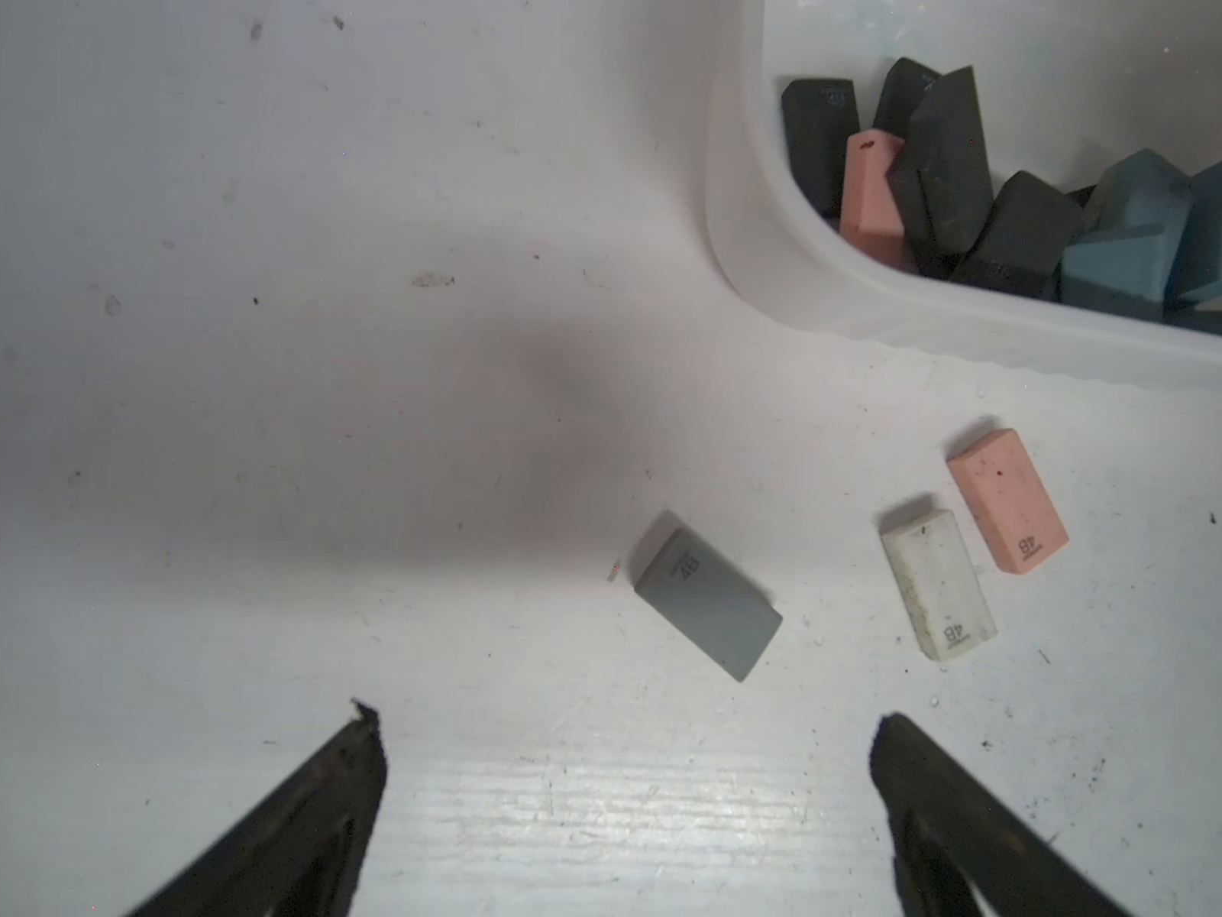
If the pink eraser at (1013,510) stays put and the black eraser at (819,106) is nudged sideways toward it, is the black eraser at (819,106) nudged left or right?
A. right B. left
A.
Which side of the white storage box at (1105,78) would you tap to send it toward the middle of the picture, left or right?
A. left B. right
B.
For someone facing the lens head-on, which arm, left or right, would have to reach across their body to touch the black eraser at (819,106)?
A. right B. left
A.
Sweeping your eyes across from the left edge, would the white eraser at (937,584) be seen before or after the midpoint?
A. after B. before
A.
Suppose the pink eraser at (1013,510) gets nudged to the left in the picture; would it end up more centred?
A. yes B. no
A.
Which way should the camera pan to push the white storage box at (1105,78) out of the frame as quickly as possible: right or left?
A. right B. left
B.
